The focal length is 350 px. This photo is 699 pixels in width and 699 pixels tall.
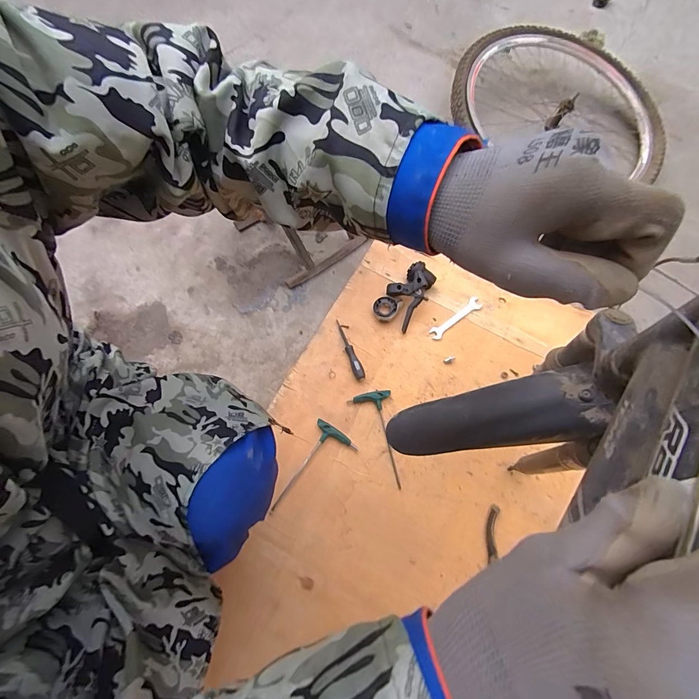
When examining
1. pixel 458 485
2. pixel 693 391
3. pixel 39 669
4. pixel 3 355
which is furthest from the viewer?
pixel 458 485

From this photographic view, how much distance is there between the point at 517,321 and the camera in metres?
0.81

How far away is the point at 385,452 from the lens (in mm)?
683

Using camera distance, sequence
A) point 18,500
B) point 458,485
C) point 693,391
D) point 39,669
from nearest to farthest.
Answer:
point 693,391
point 18,500
point 39,669
point 458,485

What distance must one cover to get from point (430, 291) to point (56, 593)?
77.0 centimetres

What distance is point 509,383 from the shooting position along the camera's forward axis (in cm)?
42.0

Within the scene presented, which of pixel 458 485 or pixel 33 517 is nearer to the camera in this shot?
pixel 33 517

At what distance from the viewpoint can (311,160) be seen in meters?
0.24

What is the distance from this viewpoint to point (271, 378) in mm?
748

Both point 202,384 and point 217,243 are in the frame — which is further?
point 217,243

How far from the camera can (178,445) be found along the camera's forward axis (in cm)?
34.9

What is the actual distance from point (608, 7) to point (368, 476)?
1.95 m

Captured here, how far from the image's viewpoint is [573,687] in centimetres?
11.0

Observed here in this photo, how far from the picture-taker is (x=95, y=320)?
77.4cm

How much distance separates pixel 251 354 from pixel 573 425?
0.60 meters

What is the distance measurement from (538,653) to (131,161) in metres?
0.35

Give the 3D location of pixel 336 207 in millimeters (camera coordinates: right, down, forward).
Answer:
(-9, -102, 255)

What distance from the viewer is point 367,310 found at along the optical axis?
797 millimetres

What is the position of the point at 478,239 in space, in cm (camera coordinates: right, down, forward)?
(7.2, -6.1, 19.7)

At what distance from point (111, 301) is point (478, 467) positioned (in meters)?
0.86

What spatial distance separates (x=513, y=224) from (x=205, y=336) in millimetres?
720

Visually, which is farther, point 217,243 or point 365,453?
point 217,243

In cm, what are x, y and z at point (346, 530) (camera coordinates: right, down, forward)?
(-0.5, 32.2, 62.7)
